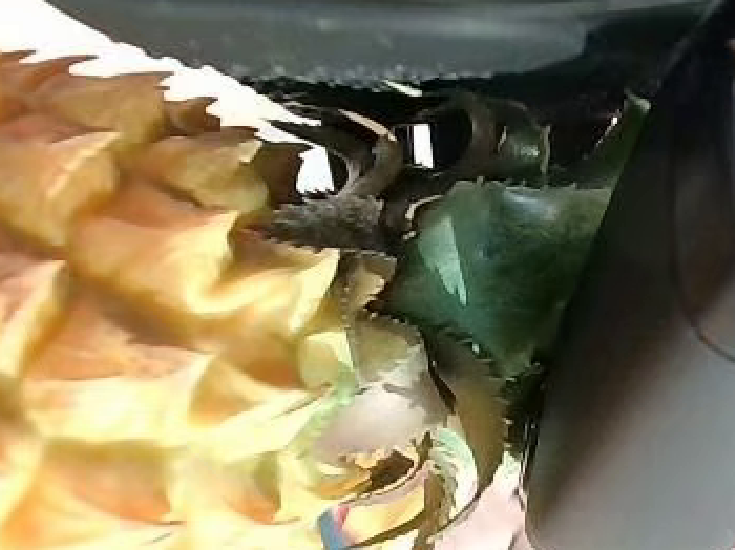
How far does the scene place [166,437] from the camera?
7.8cm

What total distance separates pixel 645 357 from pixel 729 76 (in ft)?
0.09

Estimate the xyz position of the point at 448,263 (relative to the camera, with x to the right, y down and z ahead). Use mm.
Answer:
(10, -1, 77)

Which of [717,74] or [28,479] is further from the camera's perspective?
[28,479]

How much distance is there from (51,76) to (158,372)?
4.6 centimetres

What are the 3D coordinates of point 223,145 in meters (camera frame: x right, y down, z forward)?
(-0.017, -0.016, 0.087)

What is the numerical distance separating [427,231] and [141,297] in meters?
0.03

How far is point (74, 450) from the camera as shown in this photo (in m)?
0.08

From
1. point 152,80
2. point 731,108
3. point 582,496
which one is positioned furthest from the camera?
point 152,80

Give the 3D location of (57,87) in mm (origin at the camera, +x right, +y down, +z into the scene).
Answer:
(-39, -24, 95)

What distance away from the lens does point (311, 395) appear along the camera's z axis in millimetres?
78

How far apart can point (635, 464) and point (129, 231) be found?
63mm

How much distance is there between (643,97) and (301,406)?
5.4cm

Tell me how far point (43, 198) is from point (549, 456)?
65 mm

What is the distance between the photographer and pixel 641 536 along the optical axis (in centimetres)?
7.4

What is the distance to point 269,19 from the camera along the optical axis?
0.196ft

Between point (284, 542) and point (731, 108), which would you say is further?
point (284, 542)

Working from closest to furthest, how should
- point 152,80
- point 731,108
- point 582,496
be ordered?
point 731,108, point 582,496, point 152,80

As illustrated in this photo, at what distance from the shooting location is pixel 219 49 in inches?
2.57

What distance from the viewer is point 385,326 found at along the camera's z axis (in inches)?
3.11

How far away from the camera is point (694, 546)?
0.235 feet

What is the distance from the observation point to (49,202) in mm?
82
